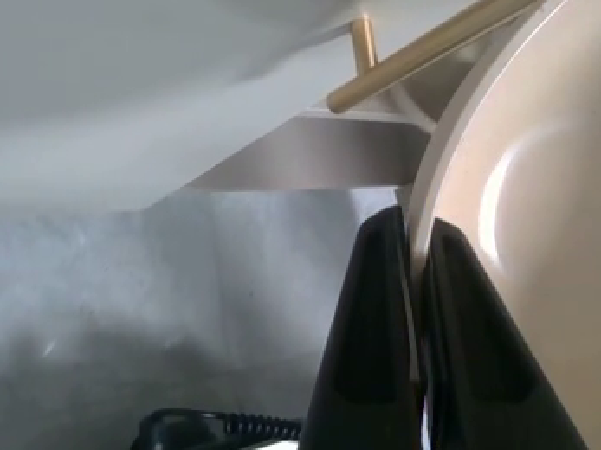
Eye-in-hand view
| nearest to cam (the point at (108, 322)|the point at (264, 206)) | The point at (108, 322). |
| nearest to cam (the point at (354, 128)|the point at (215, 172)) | The point at (215, 172). |
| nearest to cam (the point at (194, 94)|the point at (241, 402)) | The point at (194, 94). |
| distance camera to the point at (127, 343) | 707 mm. |
